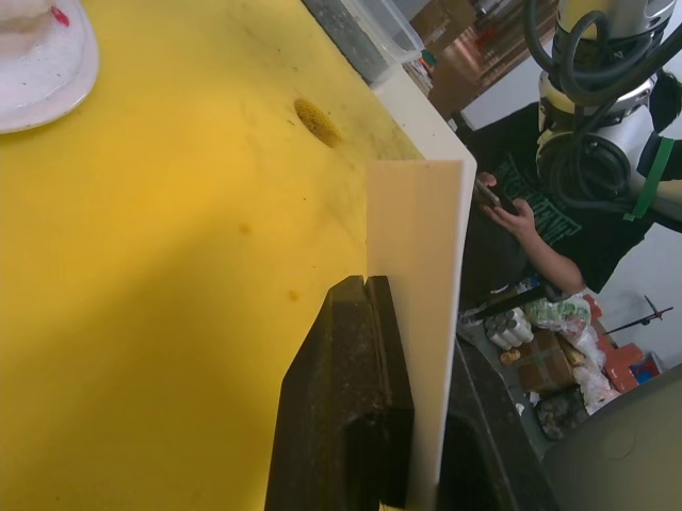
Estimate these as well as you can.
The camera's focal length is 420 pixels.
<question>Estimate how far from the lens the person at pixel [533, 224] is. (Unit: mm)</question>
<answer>about 975 millimetres</answer>
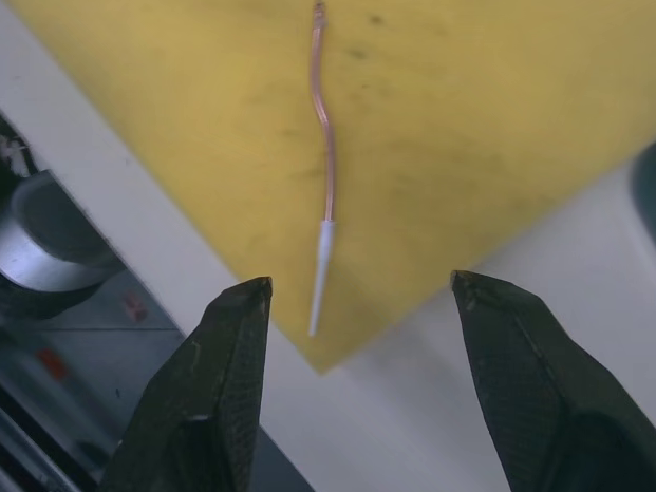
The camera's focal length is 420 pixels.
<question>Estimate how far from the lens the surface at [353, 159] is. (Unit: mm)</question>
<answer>about 139 millimetres</answer>
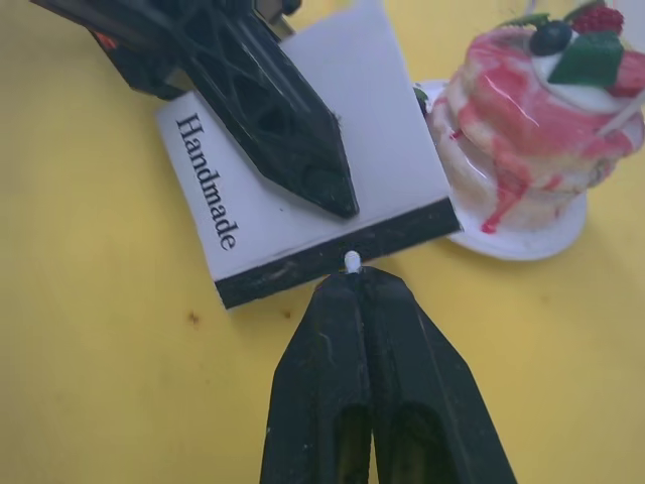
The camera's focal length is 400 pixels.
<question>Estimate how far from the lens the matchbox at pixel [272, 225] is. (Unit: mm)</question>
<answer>about 124 millimetres</answer>
